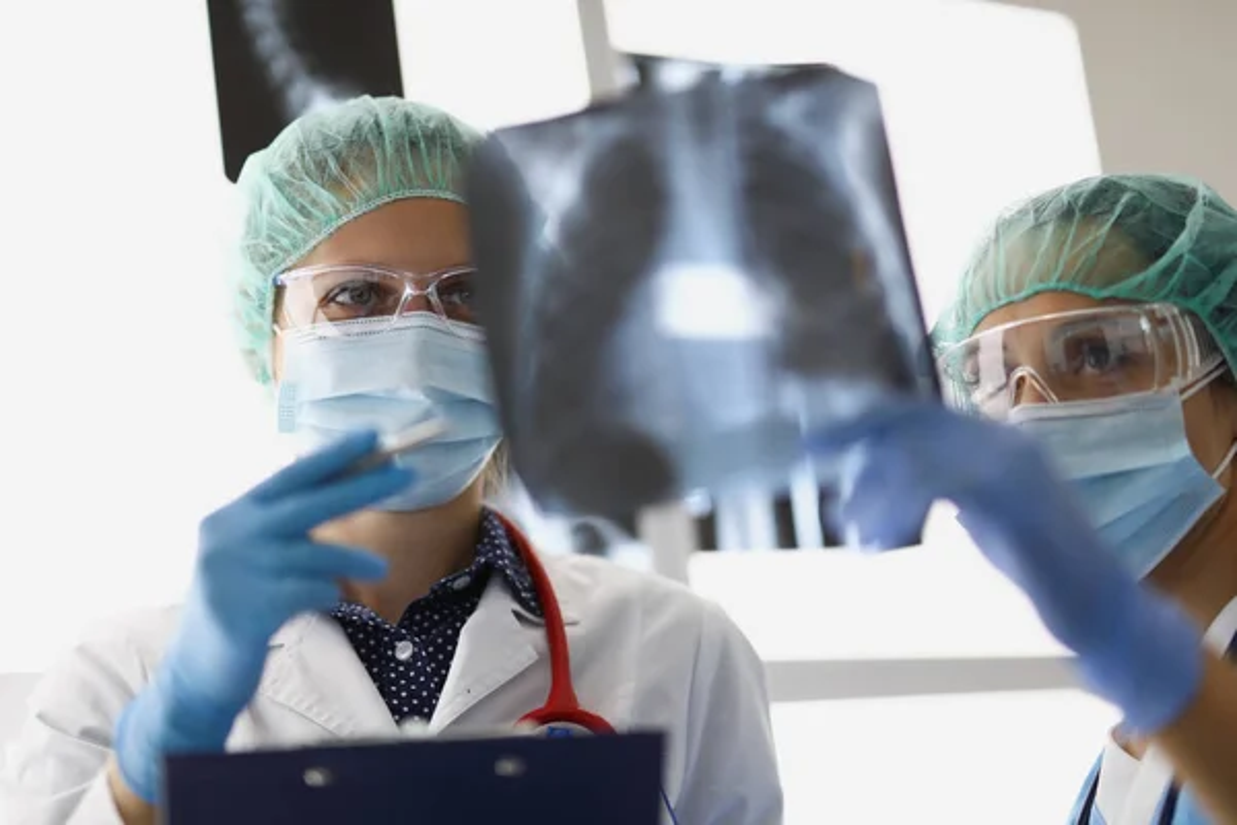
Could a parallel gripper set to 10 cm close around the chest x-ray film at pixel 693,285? No
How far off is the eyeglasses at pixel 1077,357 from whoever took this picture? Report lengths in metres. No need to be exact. 1.46 m
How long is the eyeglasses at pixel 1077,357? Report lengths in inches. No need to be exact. 7 in
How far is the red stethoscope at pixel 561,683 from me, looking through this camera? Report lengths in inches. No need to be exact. 54 in
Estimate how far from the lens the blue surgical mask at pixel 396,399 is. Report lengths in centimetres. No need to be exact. 139 cm
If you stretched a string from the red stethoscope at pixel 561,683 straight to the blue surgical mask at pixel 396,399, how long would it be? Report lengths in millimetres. 196 mm
